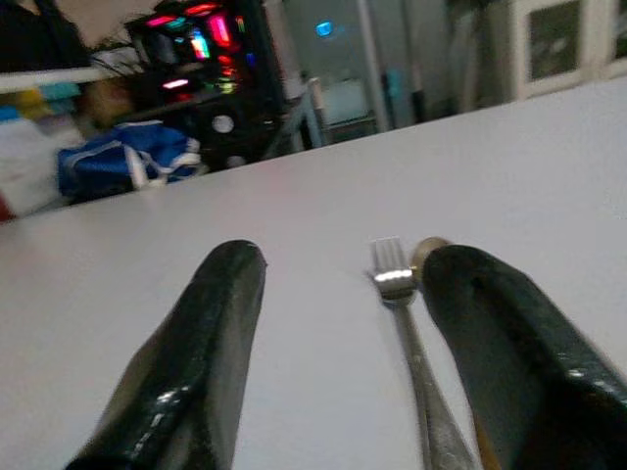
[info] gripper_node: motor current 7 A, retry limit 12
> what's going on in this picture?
two dark gripper fingers are reaching over a pale tabletop with a fork and what looks like a spoon partly hidden by the right finger, and there's a cluttered room behind.
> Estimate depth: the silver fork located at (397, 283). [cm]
27.1 centimeters
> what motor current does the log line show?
the motor current is 7 A.
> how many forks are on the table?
just one
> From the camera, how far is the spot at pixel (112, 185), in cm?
88.2 centimeters
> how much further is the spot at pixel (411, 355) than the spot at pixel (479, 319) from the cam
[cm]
13.8 centimeters
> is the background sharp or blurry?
it's pretty blurry, with some bright colored lights glowing in it.
